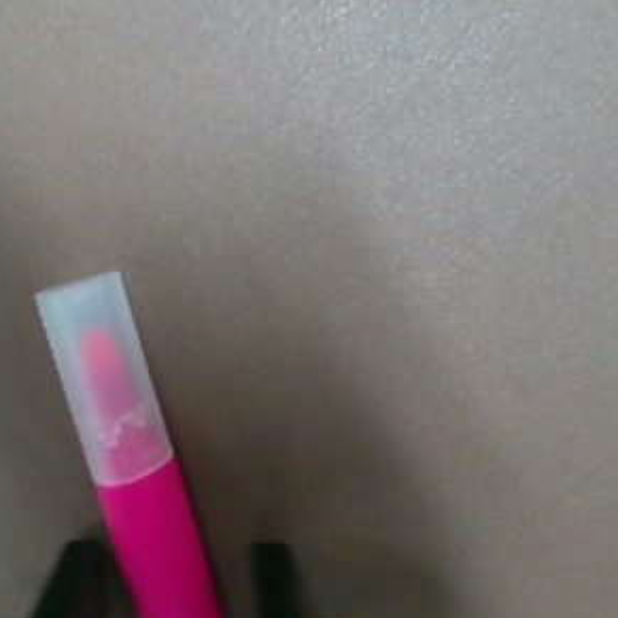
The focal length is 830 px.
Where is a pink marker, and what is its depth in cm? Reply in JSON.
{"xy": [86, 315], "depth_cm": 14.4}
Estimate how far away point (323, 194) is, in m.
0.14
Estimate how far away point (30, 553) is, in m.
0.16
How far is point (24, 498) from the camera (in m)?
0.15
